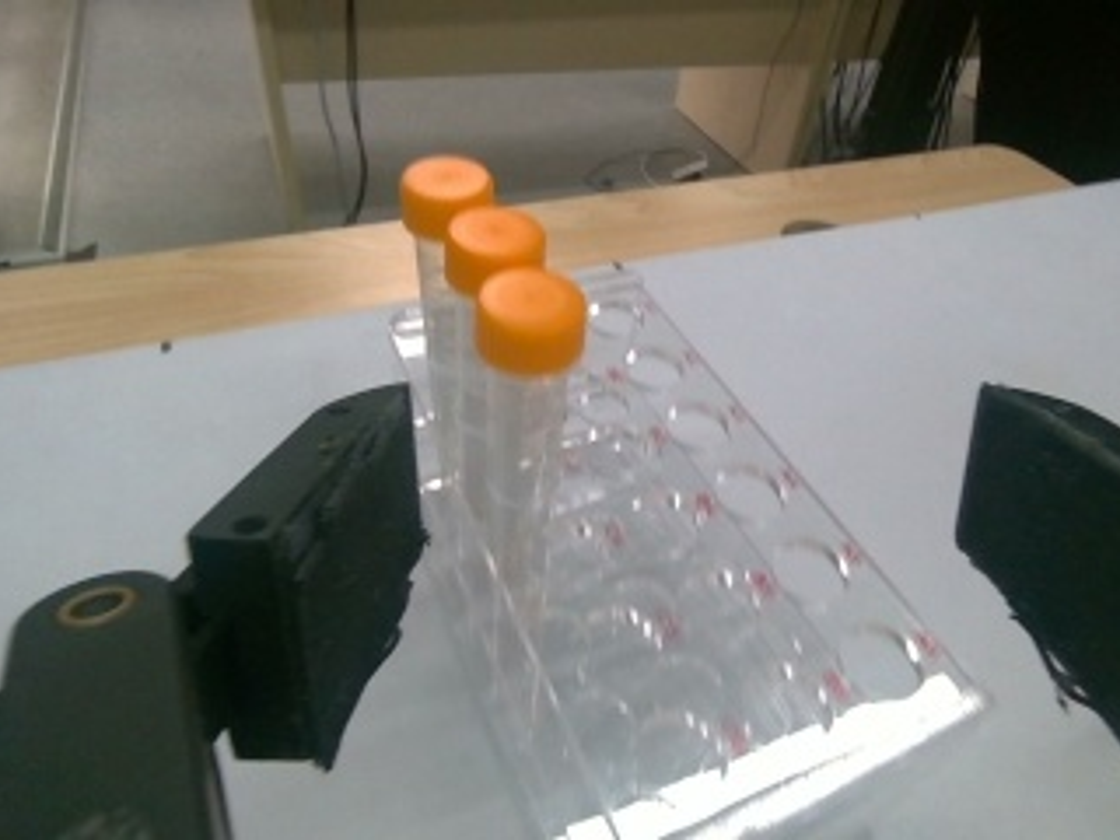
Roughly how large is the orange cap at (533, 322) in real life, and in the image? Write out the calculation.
Actual span ≈ 2.0 cm
Opposite edges: (477, 322), (586, 322)
Span in pixels = 586 - 477 = 109 px
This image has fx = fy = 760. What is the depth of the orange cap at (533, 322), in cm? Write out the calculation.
Depth = focal length * actual span / span in pixels = 760 * 2.0 / 109 = 13.9 cm
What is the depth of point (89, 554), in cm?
22.8
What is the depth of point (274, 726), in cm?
6.9
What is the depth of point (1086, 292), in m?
0.41
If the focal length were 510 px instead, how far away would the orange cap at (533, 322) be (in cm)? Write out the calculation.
Depth = focal length * actual span / span in pixels = 510 * 2.0 / 109 = 9.4 cm
